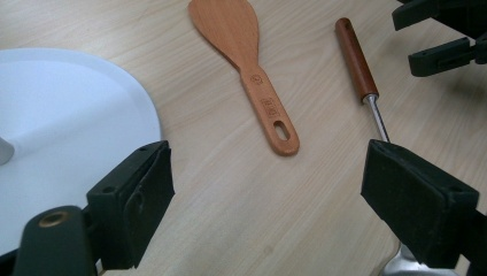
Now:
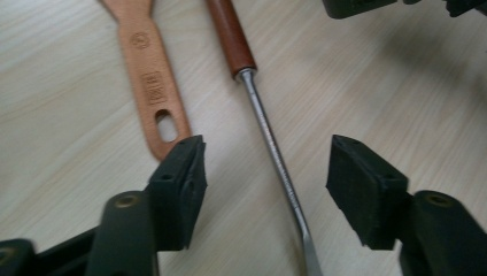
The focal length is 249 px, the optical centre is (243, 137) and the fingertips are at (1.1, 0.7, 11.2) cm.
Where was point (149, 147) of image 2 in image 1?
[270, 144]
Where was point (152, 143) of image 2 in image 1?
[274, 141]
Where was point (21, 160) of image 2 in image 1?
[191, 150]
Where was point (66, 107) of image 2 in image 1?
[212, 119]
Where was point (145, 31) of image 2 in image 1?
[258, 74]
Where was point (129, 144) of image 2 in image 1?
[256, 142]
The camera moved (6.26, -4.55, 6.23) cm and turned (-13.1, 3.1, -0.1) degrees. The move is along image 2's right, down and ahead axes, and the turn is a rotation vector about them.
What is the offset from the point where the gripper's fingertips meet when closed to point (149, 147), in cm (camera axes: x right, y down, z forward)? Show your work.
In image 1: (270, 144)
Lens distortion: small
Without the rotation = (270, 144) rotated by (13.1, -3.1, 0.1) degrees = (257, 87)
Shift in x = 257 - 149 = 108 px
Pixels from centre = 257 - 243 = 14 px
Depth = (focal length * move right - pixels from centre * move ahead) / shift = (249 * 6.26 - 14 * 6.23) / 108 = (1558.74 - 87.22) / 108 = 1471.52 / 108 = 13.6 cm
Right of the camera = (x - centre x) * depth / focal length = (149 - 243) * 13.6 / 249 = -5.1 cm
Down from the camera = (y - centre y) * depth / focal length = (147 - 137) * 13.6 / 249 = 0.5 cm
Offset = (right, down, depth) - fingertips = (-5.1, 0.5, 13.6) - (1.1, 0.7, 11.2) = (-6.2, -0.2, 2.4) cm
Between the fingers? no
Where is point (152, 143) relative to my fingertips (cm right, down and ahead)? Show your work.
In image 1: (274, 141)
Lens distortion: small
Without the rotation = (274, 141) rotated by (13.1, -3.1, 0.1) degrees = (261, 83)
Shift in x = 261 - 152 = 109 px
Pixels from centre = 261 - 243 = 18 px
Depth = (focal length * move right - pixels from centre * move ahead) / shift = (249 * 6.26 - 18 * 6.23) / 109 = (1558.74 - 112.14) / 109 = 1446.6 / 109 = 13.3 cm
Right of the camera = (x - centre x) * depth / focal length = (152 - 243) * 13.3 / 249 = -4.9 cm
Down from the camera = (y - centre y) * depth / focal length = (143 - 137) * 13.3 / 249 = 0.3 cm
Offset = (right, down, depth) - fingertips = (-4.9, 0.3, 13.3) - (1.1, 0.7, 11.2) = (-6.0, -0.4, 2.1) cm
Between the fingers? no
